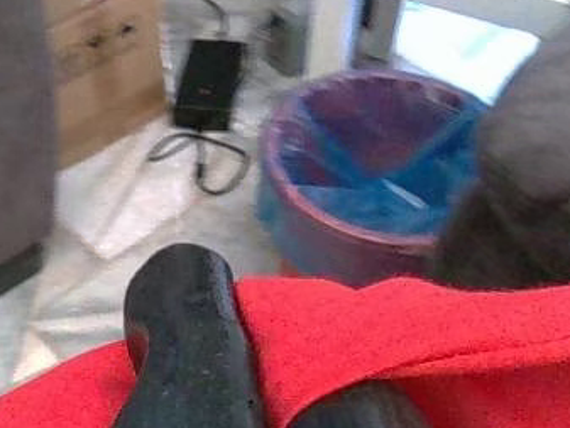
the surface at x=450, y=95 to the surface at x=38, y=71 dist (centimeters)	44.6
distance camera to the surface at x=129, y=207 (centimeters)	97.9
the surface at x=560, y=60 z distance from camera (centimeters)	37.5
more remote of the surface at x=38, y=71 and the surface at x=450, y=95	surface at x=450, y=95
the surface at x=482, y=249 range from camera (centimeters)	41.0
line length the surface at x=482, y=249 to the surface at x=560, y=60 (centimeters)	10.8
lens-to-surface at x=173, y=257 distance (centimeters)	9.0
